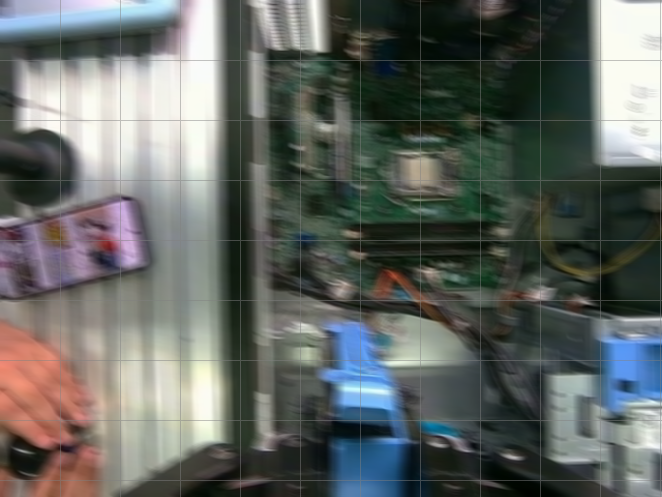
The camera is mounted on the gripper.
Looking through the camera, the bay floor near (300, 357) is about 434 mm away.
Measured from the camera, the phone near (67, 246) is 428 mm away.
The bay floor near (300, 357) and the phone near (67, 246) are 272 mm apart.
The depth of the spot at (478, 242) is 413 mm.
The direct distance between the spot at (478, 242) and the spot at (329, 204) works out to 156 mm.
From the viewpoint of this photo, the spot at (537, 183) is 369 mm away.
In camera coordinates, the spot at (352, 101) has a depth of 424 mm.
